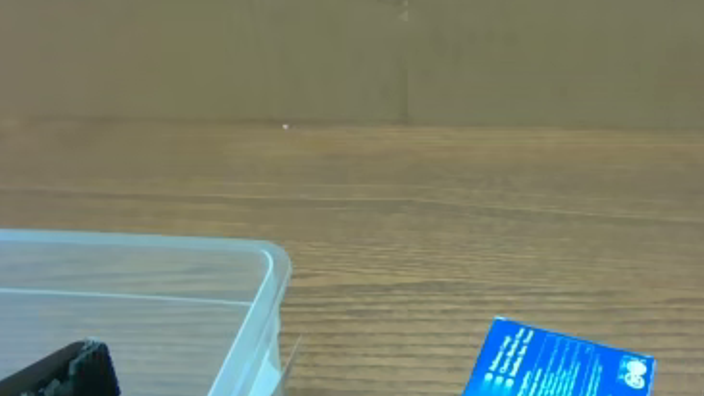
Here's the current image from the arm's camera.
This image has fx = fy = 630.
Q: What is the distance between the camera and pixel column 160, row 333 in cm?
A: The depth is 32.5 centimetres.
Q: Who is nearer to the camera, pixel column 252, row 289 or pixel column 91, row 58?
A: Pixel column 252, row 289 is closer to the camera.
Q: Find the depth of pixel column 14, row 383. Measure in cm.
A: Somewhere near 8.2 centimetres.
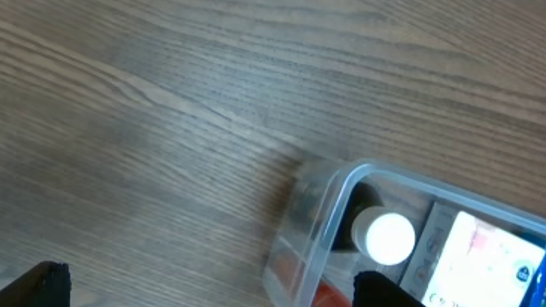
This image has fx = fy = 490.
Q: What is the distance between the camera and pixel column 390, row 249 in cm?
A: The depth is 28.3 centimetres.
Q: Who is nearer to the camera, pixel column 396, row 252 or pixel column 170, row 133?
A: Pixel column 396, row 252 is closer to the camera.
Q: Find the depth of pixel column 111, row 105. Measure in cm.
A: Somewhere near 33.9 centimetres.
